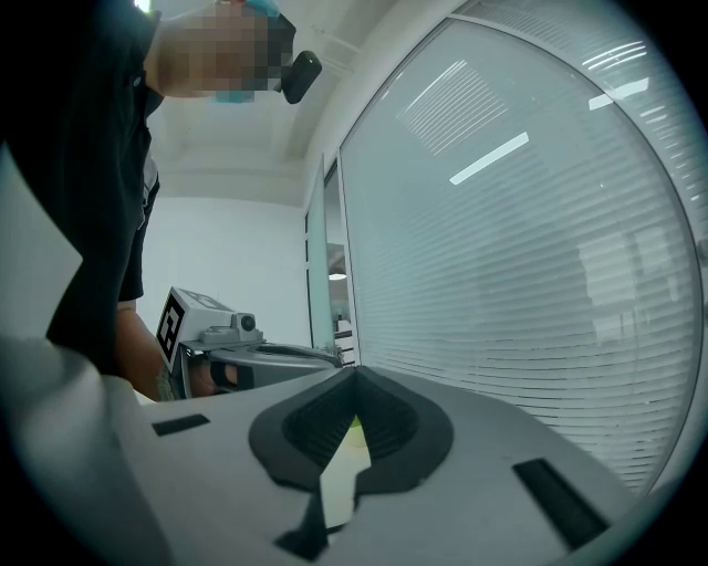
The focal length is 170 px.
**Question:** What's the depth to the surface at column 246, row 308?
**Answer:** 141.1 centimetres

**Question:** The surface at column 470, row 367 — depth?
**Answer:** 35.1 centimetres

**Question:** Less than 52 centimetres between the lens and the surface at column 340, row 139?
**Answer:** no

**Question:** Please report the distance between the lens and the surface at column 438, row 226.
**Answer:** 44.1 centimetres

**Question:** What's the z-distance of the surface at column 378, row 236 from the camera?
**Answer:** 67.6 centimetres

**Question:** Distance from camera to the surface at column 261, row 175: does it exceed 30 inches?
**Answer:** yes

